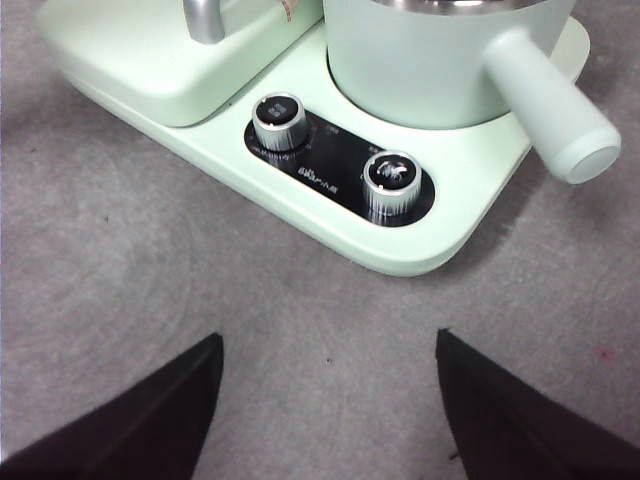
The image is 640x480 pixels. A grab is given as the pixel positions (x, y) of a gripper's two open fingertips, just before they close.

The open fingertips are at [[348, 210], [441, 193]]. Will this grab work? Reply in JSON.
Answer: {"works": true}

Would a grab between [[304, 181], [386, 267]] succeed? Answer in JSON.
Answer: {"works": false, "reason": "misses"}

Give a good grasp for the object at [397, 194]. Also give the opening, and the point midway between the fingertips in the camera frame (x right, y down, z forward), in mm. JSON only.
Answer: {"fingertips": [[345, 185], [437, 191]], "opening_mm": 54, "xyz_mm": [37, -30, 268]}

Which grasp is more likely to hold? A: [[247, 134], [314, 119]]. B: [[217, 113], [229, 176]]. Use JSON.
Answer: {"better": "A", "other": "misses"}

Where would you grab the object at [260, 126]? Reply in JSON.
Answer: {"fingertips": [[240, 137], [322, 120]]}

